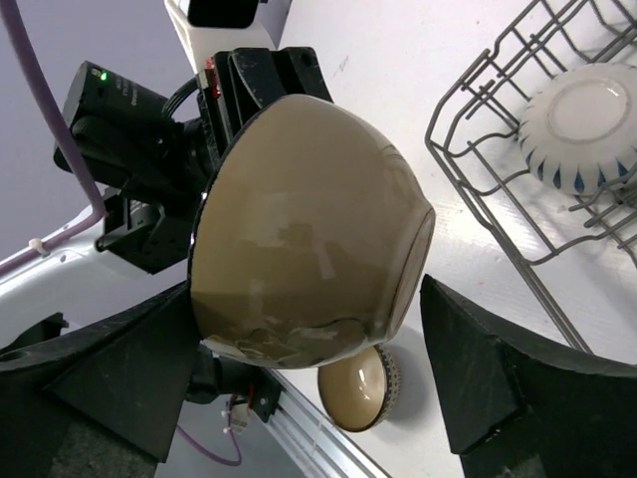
Question: Which sits in front relative to the camera, the spot at pixel (130, 392) or the spot at pixel (33, 398)?
Answer: The spot at pixel (33, 398).

Question: From this vantage point, how far off is the spot at pixel (466, 378), in inches? A rough figure will do. Write numbers in words.
Answer: Four inches.

Question: how far away is the spot at pixel (256, 395) from the camera in this shot
Answer in inches. A rough figure will do. Write numbers in words.
Answer: Twenty-six inches.

Question: What's the depth to the spot at pixel (537, 16), in inches? A rough figure will do. Write numbers in words.
Answer: Seventeen inches.

Question: How far from the camera would you say the spot at pixel (124, 408) is, in inches? A rough figure will do. Write numbers in words.
Answer: Four inches.

